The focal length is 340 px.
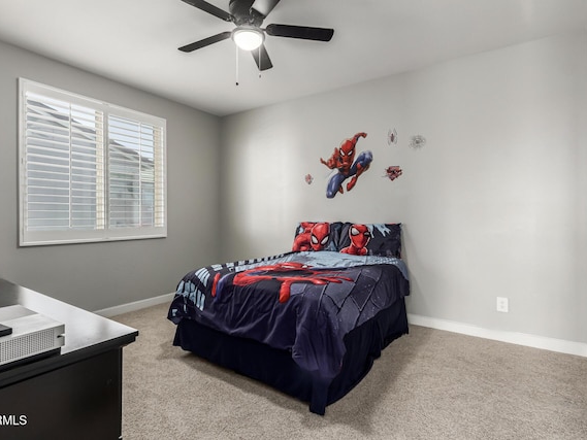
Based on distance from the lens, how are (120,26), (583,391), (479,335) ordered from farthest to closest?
1. (479,335)
2. (120,26)
3. (583,391)

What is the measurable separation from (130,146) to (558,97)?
4.06 m

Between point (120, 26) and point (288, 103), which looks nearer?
point (120, 26)

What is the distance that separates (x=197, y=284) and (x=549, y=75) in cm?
325

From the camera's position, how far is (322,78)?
3589 mm

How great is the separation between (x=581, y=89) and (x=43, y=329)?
3.64 m

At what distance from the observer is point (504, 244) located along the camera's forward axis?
2.98m

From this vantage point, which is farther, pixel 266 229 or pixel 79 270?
pixel 266 229

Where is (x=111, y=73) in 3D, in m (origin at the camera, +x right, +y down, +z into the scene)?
(-1.84, -1.49, 3.36)

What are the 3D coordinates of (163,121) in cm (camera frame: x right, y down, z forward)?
(-159, -121, 405)

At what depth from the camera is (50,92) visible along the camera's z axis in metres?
3.04

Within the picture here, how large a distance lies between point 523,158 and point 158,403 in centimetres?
329

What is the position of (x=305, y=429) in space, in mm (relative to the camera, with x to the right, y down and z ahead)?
(62, 1072, 1724)

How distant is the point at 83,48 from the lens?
9.38 feet

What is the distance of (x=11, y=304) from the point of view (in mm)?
1305

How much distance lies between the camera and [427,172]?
11.0 ft

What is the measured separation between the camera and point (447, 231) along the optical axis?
3240 millimetres

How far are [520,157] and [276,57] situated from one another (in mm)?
2294

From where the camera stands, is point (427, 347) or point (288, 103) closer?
point (427, 347)

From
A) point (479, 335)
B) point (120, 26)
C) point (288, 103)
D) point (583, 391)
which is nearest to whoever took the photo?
point (583, 391)

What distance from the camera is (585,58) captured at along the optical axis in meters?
2.67

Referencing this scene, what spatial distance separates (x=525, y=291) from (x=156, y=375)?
2.99 m

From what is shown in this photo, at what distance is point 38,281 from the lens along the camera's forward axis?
116 inches
